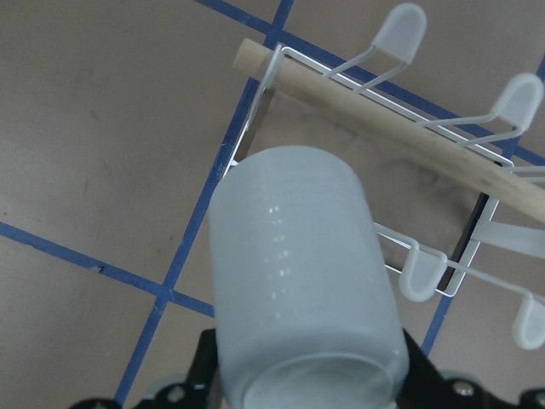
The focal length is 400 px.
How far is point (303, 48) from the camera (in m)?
0.337
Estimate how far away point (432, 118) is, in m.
0.352
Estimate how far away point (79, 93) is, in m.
0.321
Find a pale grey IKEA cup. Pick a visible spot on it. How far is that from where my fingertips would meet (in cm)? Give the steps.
Where the fingertips would meet: pixel (303, 347), depth ≈ 16.0 cm
Pale grey IKEA cup: pixel (309, 328), depth ≈ 10.9 cm
Forward = object depth - fingertip depth = 10.9 - 16.0 = -5.1 cm
Right of the fingertips ≈ -0.2 cm
Down from the fingertips ≈ -2.4 cm
Straight-line distance = √(forward² + right² + down²) = √((-5.1)² + (-0.2)² + (-2.4)²) = 5.6 cm
